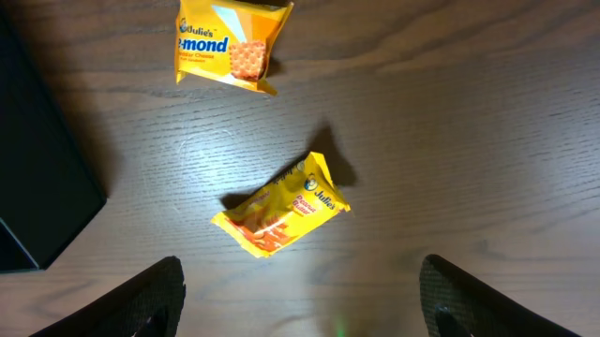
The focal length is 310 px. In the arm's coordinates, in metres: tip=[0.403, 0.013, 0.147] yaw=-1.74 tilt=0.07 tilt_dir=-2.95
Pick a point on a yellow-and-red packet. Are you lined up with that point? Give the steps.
Yellow-and-red packet: pixel (228, 28)
Spot straight below the gripper: (293, 115)
Offset right in the picture ≈ -0.039 m
Offset up in the picture ≈ 0.063 m
Picture right, in the arm's axes = (cos(yaw), sin(yaw)) = (cos(-1.74), sin(-1.74)) = (-0.168, -0.986)
Picture up, in the arm's axes = (-sin(yaw), cos(yaw)) = (0.986, -0.168)
Move = offset right × picture right + offset up × picture up = -0.039 × (-0.168, -0.986) + 0.063 × (0.986, -0.168) = (0.069, 0.028) m
Target = tip + move = (0.403, 0.013) + (0.069, 0.028) = (0.472, 0.041) m
Distance to move = √(0.069² + 0.028²) = 0.074 m
Lined up (within 0.02 m)? 0.074 ≥ 0.02, so no
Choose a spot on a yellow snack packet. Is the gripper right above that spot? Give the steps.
Yellow snack packet: pixel (298, 200)
Spot straight below the gripper: (293, 115)
Offset right in the picture ≈ 0.003 m
Offset up in the picture ≈ -0.059 m
Picture right, in the arm's axes = (cos(yaw), sin(yaw)) = (cos(-1.74), sin(-1.74)) = (-0.168, -0.986)
Picture up, in the arm's axes = (-sin(yaw), cos(yaw)) = (0.986, -0.168)
Move = offset right × picture right + offset up × picture up = 0.003 × (-0.168, -0.986) + (-0.059) × (0.986, -0.168) = (-0.059, 0.007) m
Target = tip + move = (0.403, 0.013) + (-0.059, 0.007) = (0.344, 0.020) m
Distance to move = √((-0.059)² + 0.007²) = 0.059 m
Lined up (within 0.02 m)? 0.059 ≥ 0.02, so no
